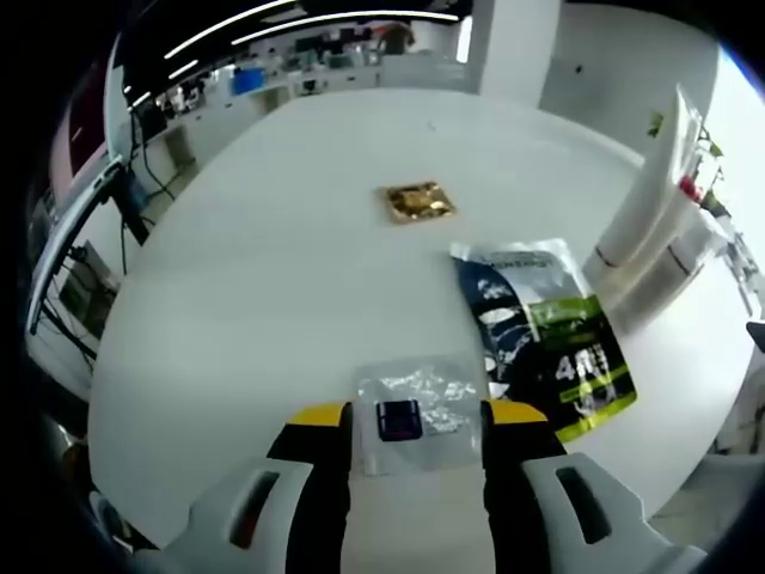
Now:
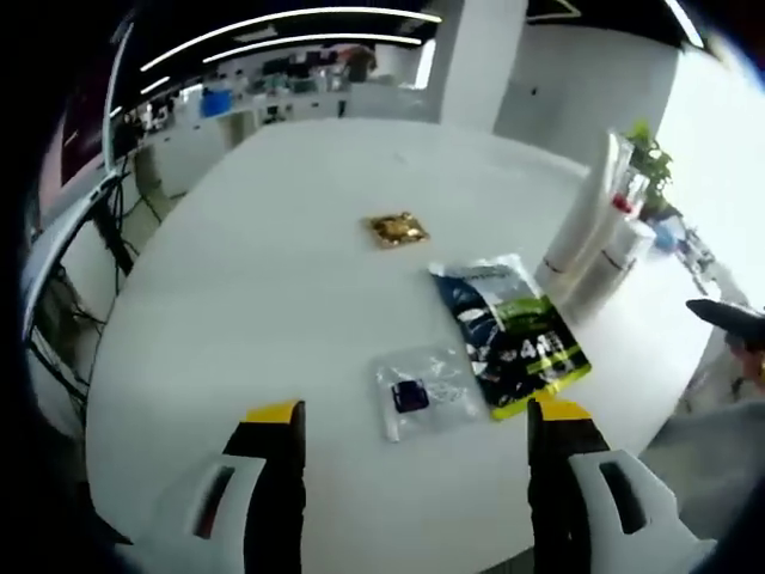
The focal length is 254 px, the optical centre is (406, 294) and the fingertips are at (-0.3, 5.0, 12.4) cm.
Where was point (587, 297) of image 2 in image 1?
[645, 303]
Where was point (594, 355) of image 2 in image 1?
[640, 380]
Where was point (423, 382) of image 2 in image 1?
[419, 404]
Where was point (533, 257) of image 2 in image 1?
[580, 246]
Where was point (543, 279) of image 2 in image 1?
[593, 273]
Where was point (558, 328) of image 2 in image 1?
[606, 341]
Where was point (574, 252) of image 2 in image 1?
[633, 244]
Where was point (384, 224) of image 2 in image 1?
[402, 195]
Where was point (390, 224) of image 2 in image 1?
[410, 195]
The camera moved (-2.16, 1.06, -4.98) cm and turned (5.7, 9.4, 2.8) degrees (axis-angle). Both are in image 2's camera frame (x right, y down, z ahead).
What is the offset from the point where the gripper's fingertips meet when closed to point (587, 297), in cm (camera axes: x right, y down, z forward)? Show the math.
Match in image 1: (645, 303)
Lens distortion: noticeable, but triangulation still works here
Without the rotation = (645, 303) rotated by (-5.7, -9.4, -2.8) degrees = (578, 316)
Disparity in y = 316 - 297 = 19 px
Pixels from centre = 316 - 294 = 22 px
Depth = (focal length × move down - pixels from centre × move ahead) / disparity = (254 × 1.06 - 22 × (-4.98)) / 19 = (269.24 - (-109.56)) / 19 = 378.8 / 19 = 19.9 cm
Right of the camera ≈ 17.3 cm
Down from the camera ≈ 0.3 cm
Offset = (right, down, depth) - fingertips = (17.3, 0.3, 19.9) - (-0.3, 5.0, 12.4) = (17.6, -4.7, 7.5) cm
Between the fingers? no
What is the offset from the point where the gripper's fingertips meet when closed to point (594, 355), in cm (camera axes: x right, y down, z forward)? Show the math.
Match in image 1: (640, 380)
Lens distortion: too large to triangulate
Depth by eye ≈ 20.3 cm
Right of the camera ≈ 19.3 cm
Down from the camera ≈ 6.3 cm
Offset = (right, down, depth) - fingertips = (19.3, 6.3, 20.3) - (-0.3, 5.0, 12.4) = (19.6, 1.3, 7.9) cm
Between the fingers? no
